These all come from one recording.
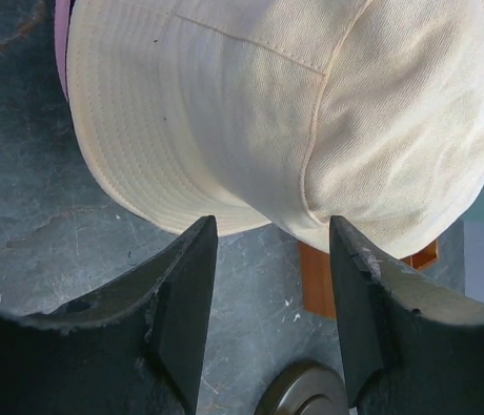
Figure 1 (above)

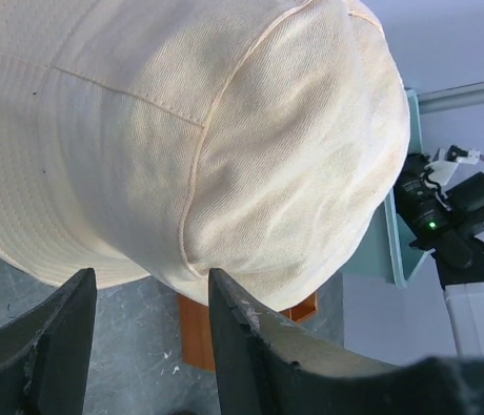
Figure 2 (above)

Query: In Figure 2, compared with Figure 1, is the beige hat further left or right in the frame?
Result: left
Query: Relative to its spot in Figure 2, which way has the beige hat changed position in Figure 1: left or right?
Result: right
